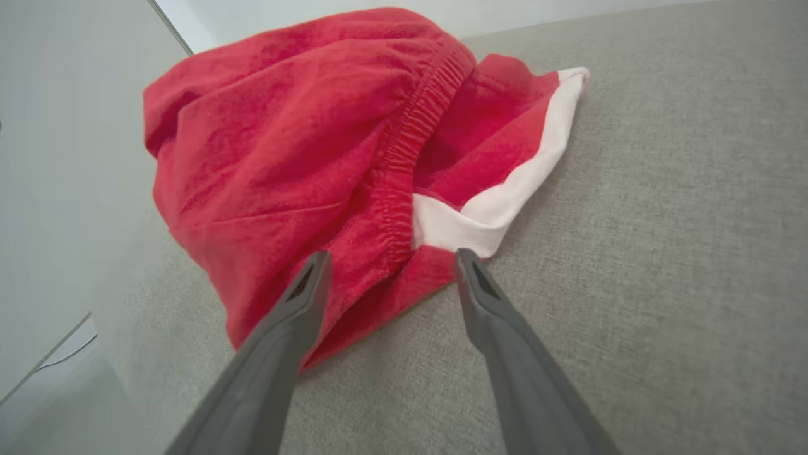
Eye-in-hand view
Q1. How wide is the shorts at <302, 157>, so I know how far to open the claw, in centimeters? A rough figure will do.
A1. 19 centimeters

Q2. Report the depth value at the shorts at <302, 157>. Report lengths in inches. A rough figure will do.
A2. 5 inches

